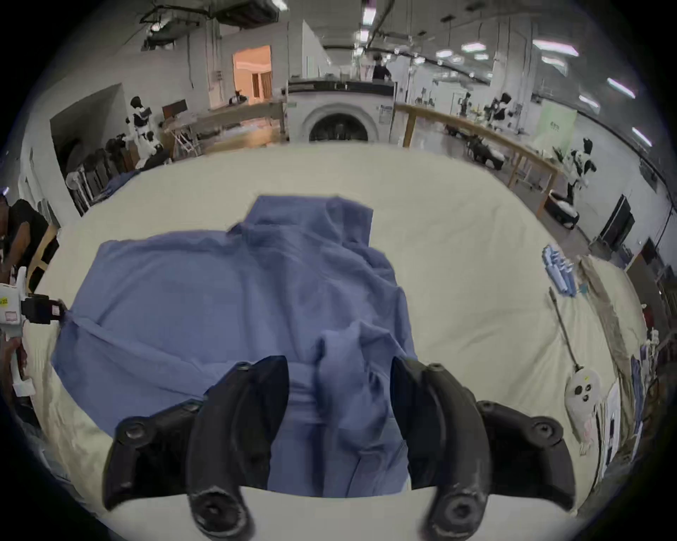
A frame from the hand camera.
1. what depth is point 163,264 at
In cm, please. Number only.
21.9
2. Guess how far point 321,255 is from the lens. In cm, please. Number only.
20.4
3. If you stretched a string from point 321,255 straight to point 345,309, how long would it be, in cm? Number only.
6.1
4. Looking at this photo, is point 382,184 farther from the camera than point 345,309?
Yes.
5. Quick one: depth of point 339,305, in cm? Number only.
18.7
6. What's the distance to point 361,96 from the camera position, in cm? Number only.
79.5
7. If you stretched a string from point 339,305 straight to point 242,105, how long would it be, in cm? Number only.
137.1
8. Let me know the depth of point 242,105. In cm, please. Number only.
85.6
